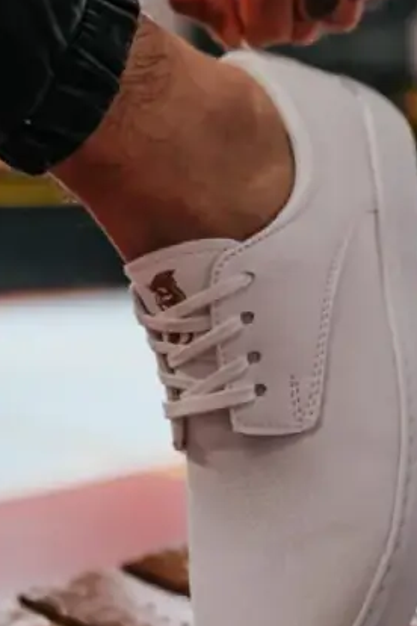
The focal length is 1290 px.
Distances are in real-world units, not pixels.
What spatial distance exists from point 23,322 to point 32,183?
47.2 inches

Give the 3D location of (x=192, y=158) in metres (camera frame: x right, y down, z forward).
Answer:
(-0.01, -0.07, 0.58)

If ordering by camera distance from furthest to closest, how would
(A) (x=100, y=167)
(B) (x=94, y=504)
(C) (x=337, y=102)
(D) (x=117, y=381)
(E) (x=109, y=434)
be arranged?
(D) (x=117, y=381) → (E) (x=109, y=434) → (B) (x=94, y=504) → (C) (x=337, y=102) → (A) (x=100, y=167)

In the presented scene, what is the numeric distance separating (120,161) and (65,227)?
511cm

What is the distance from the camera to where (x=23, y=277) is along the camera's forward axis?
5.51 meters

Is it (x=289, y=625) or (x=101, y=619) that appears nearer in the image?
(x=289, y=625)

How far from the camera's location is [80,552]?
1534 millimetres

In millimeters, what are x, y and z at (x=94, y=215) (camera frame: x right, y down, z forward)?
(-52, -44, 590)

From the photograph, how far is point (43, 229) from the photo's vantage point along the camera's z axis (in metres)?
5.55

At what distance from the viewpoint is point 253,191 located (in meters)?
0.62

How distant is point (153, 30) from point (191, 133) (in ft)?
0.18

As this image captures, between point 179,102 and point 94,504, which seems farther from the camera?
point 94,504

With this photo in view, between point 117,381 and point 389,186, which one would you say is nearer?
point 389,186

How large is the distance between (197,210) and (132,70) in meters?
0.09

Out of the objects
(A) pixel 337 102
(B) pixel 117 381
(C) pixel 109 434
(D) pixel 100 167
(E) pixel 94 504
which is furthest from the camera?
(B) pixel 117 381

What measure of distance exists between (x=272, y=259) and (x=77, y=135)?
0.14m

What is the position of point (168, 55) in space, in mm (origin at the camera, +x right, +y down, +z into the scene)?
(-18, -113, 559)

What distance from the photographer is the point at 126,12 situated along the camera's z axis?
20.3 inches

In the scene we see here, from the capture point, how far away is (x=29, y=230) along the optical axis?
5.52 metres

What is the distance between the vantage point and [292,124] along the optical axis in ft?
2.17

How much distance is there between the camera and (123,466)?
2049mm

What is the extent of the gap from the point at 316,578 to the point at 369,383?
0.10 m

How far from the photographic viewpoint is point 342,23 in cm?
79
